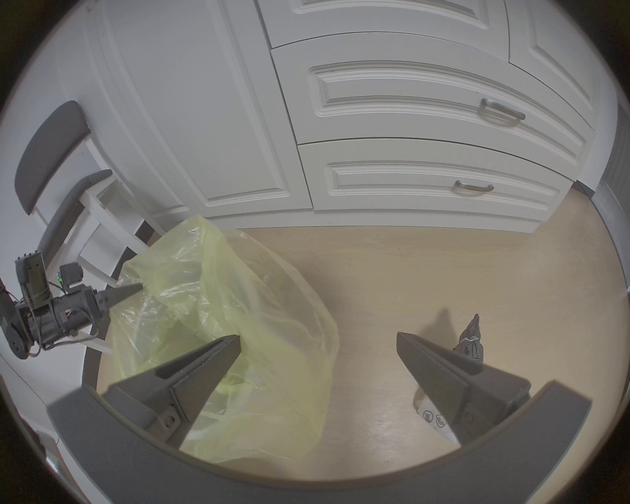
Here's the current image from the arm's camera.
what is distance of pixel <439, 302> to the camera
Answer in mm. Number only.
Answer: 331
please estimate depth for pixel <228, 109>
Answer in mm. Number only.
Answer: 246
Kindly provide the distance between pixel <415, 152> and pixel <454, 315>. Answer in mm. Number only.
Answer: 361
